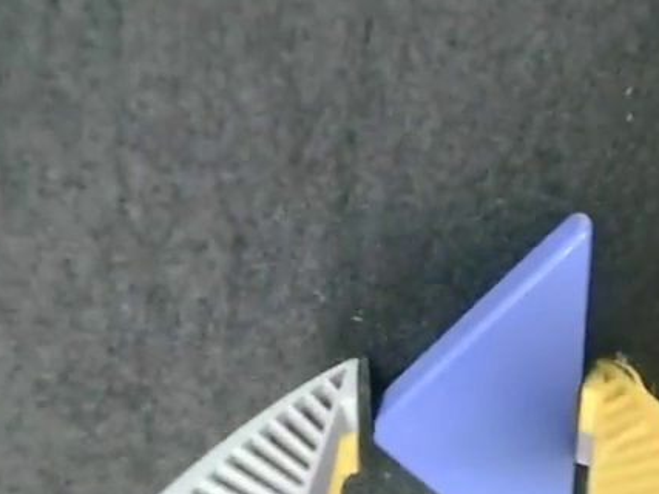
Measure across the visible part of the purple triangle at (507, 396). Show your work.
True size ~ 3.0 cm
Edges: (388, 387), (574, 402)
Size in pixels = sqrt((574 - 388)**2 + (402 - 387)**2) = 187 px
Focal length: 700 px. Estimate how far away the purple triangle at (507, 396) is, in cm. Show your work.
Depth = focal length * true size / size in pixels = 700 * 3.0 / 187 = 11.2 cm
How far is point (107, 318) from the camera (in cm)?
11.0
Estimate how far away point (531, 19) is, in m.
0.10
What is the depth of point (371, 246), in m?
0.11
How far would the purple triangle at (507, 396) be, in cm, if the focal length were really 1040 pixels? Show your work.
Depth = focal length * true size / size in pixels = 1040 * 3.0 / 187 = 16.7 cm
